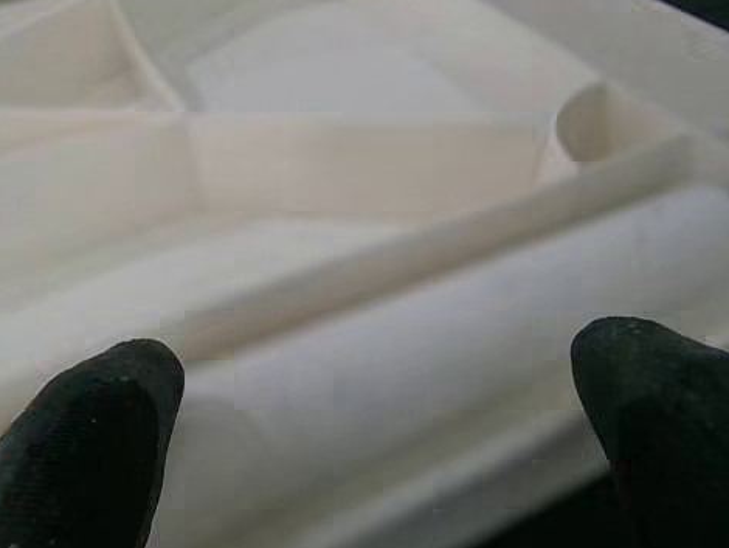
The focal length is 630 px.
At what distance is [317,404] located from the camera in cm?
10.2

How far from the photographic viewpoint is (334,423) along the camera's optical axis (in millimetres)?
102

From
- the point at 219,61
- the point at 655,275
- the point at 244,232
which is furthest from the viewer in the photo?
the point at 219,61

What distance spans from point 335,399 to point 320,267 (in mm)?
26

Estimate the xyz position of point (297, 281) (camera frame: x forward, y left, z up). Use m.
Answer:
(0.119, 0.013, -0.002)

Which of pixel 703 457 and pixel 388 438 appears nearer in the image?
pixel 703 457

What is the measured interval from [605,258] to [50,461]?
10.2 centimetres

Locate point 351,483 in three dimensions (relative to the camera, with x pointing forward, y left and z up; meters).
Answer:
(0.101, 0.002, -0.034)

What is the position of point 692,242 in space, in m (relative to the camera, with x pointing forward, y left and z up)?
(0.131, -0.067, 0.006)

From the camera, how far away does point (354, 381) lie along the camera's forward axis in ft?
0.34

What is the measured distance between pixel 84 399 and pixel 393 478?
0.168 ft

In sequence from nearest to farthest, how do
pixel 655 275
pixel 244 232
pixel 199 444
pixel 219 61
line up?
pixel 199 444, pixel 655 275, pixel 244 232, pixel 219 61

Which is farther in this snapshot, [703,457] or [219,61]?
[219,61]

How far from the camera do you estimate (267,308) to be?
0.385ft

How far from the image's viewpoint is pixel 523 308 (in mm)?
114

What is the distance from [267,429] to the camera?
99 mm

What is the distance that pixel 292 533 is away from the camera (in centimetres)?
9.6

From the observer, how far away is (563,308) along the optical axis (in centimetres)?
11.6

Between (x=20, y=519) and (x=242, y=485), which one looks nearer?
(x=20, y=519)

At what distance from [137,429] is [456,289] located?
0.06 meters

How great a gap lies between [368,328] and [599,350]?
0.04 metres

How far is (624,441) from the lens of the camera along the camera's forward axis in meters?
0.08

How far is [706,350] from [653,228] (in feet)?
0.19
